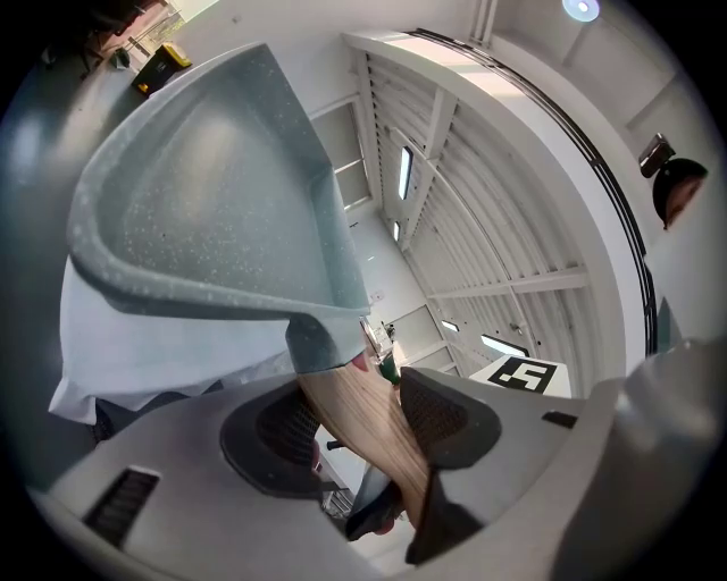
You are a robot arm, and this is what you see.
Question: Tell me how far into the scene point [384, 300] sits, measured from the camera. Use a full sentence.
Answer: Looking through the camera, point [384, 300] is about 583 centimetres away.

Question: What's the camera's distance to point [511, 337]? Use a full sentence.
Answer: Point [511, 337] appears at a camera distance of 217 centimetres.

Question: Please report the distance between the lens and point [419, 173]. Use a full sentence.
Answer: Relative to the camera, point [419, 173] sits at a depth of 252 centimetres.

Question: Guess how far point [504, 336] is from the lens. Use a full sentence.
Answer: From where the picture was taken, point [504, 336] is about 236 centimetres away.

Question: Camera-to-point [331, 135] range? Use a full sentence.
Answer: The depth at point [331, 135] is 275 centimetres.

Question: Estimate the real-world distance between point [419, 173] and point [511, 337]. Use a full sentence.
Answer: Taking depth into account, point [419, 173] and point [511, 337] are 312 centimetres apart.

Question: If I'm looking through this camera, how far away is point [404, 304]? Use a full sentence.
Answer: The z-distance from the camera to point [404, 304] is 572 centimetres.

